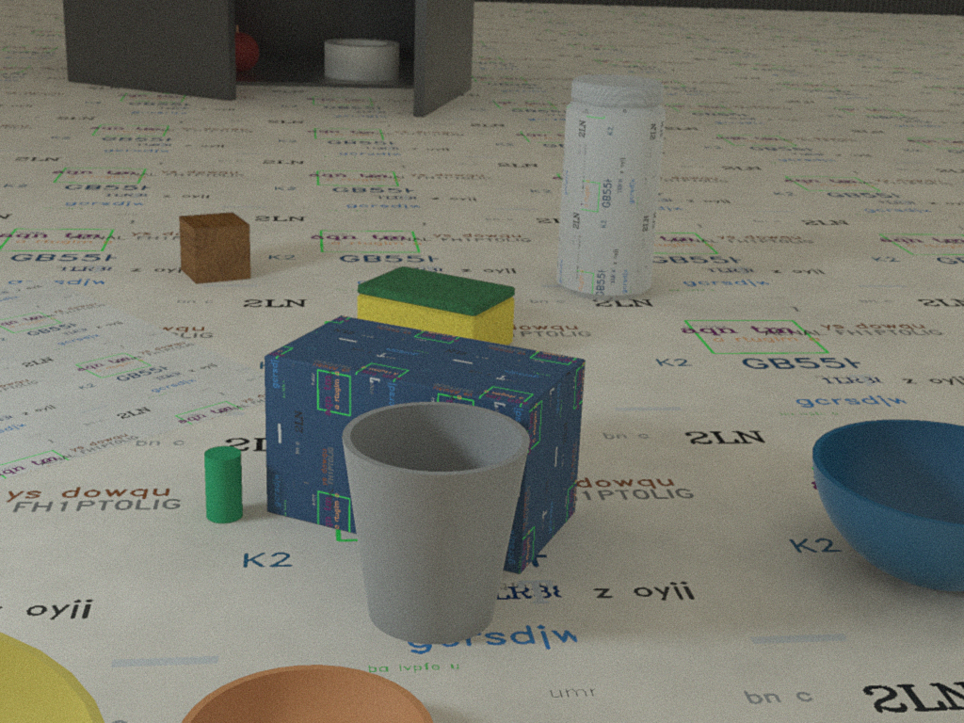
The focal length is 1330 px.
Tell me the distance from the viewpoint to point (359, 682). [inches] 18.3
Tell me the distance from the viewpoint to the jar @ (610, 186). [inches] 36.5
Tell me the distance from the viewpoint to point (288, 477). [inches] 23.9
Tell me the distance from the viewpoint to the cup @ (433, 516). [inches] 19.3
